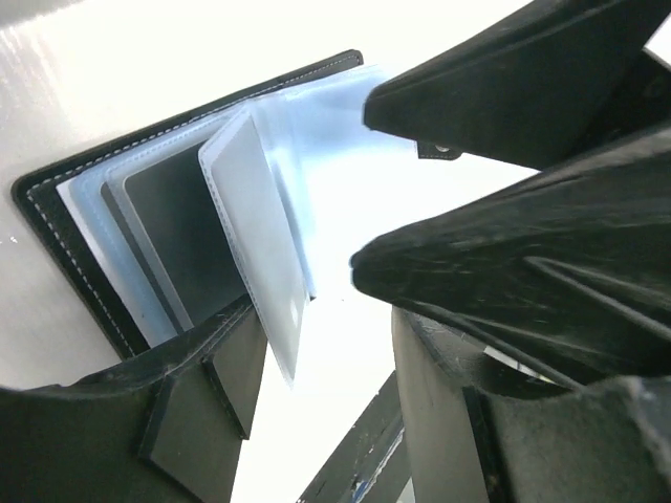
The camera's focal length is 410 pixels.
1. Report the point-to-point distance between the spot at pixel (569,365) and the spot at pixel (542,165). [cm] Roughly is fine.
9
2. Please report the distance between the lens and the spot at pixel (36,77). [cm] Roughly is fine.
11
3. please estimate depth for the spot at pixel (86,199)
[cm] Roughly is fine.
12
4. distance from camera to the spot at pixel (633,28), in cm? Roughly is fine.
12
